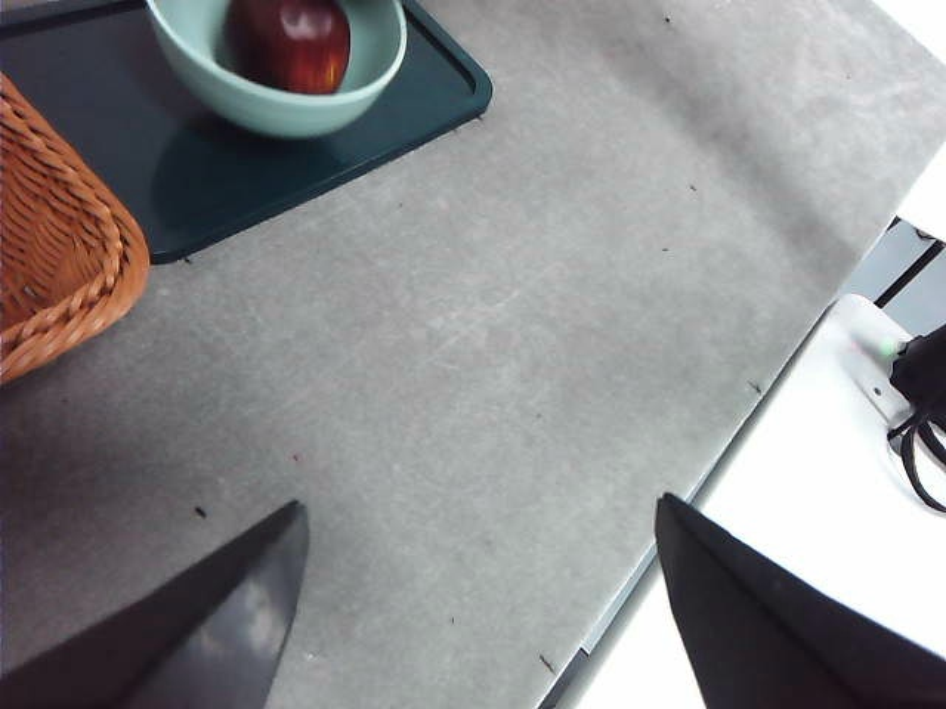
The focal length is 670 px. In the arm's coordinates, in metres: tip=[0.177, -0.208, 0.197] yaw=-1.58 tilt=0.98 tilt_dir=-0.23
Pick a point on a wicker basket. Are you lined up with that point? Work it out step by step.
Wicker basket: pixel (74, 250)
Spot straight below the gripper: (349, 672)
Gap right in the image ≈ -0.127 m
Gap up in the image ≈ 0.133 m
Image right, in the arm's axes = (cos(yaw), sin(yaw)) = (cos(-1.58), sin(-1.58)) = (-0.009, -1.000)
Image up, in the arm's axes = (-sin(yaw), cos(yaw)) = (1.000, -0.009)
Move = gap right · image right + gap up · image up = -0.127 · (-0.009, -1.000) + 0.133 · (1.000, -0.009) = (0.134, 0.126) m
Target = tip + move = (0.177, -0.208) + (0.134, 0.126) = (0.311, -0.082) m
Distance to move = √(0.134² + 0.126²) = 0.184 m
Lined up (within 0.02 m)? 0.184 ≥ 0.02, so no
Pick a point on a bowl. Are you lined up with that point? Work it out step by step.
Bowl: pixel (268, 104)
Spot straight below the gripper: (349, 672)
Gap right in the image ≈ -0.072 m
Gap up in the image ≈ 0.220 m
Image right, in the arm's axes = (cos(yaw), sin(yaw)) = (cos(-1.58), sin(-1.58)) = (-0.009, -1.000)
Image up, in the arm's axes = (-sin(yaw), cos(yaw)) = (1.000, -0.009)
Move = gap right · image right + gap up · image up = -0.072 · (-0.009, -1.000) + 0.220 · (1.000, -0.009) = (0.221, 0.070) m
Target = tip + move = (0.177, -0.208) + (0.221, 0.070) = (0.398, -0.138) m
Distance to move = √(0.221² + 0.070²) = 0.232 m
Lined up (within 0.02 m)? 0.232 ≥ 0.02, so no
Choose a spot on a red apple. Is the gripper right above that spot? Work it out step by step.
Red apple: pixel (290, 45)
Spot straight below the gripper: (349, 672)
Gap right in the image ≈ -0.069 m
Gap up in the image ≈ 0.263 m
Image right, in the arm's axes = (cos(yaw), sin(yaw)) = (cos(-1.58), sin(-1.58)) = (-0.009, -1.000)
Image up, in the arm's axes = (-sin(yaw), cos(yaw)) = (1.000, -0.009)
Move = gap right · image right + gap up · image up = -0.069 · (-0.009, -1.000) + 0.263 · (1.000, -0.009) = (0.264, 0.067) m
Target = tip + move = (0.177, -0.208) + (0.264, 0.067) = (0.441, -0.141) m
Distance to move = √(0.264² + 0.067²) = 0.272 m
Lined up (within 0.02 m)? 0.272 ≥ 0.02, so no
